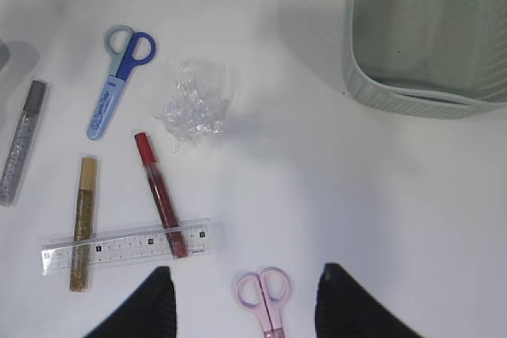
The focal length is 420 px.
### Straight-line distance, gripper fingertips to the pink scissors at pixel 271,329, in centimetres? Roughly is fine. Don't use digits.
Twenty-nine centimetres

